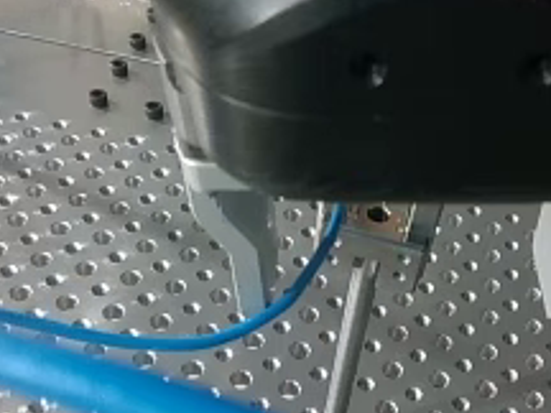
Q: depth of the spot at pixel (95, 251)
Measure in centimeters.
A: 35.9 cm.
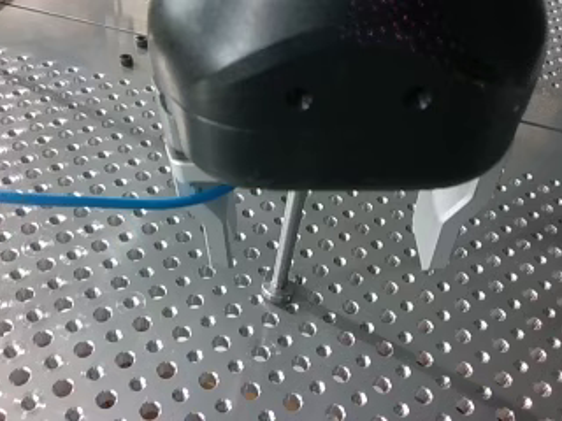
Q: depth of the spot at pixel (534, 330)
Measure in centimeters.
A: 28.8 cm.
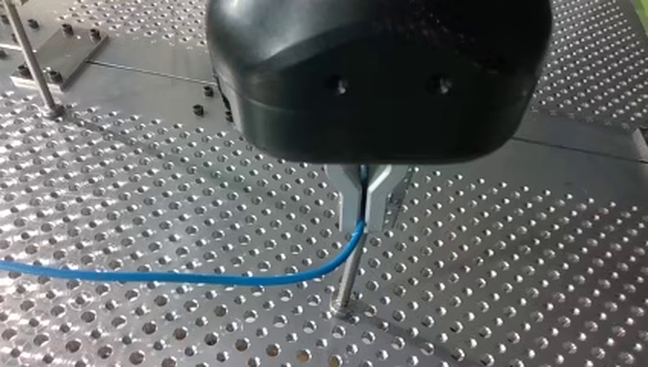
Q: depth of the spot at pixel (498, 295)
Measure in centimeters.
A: 34.3 cm.
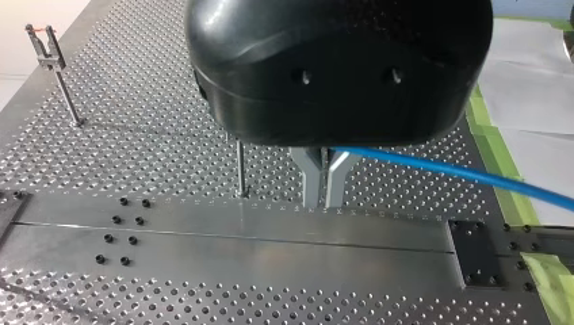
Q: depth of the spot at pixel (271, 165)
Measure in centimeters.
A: 63.2 cm.
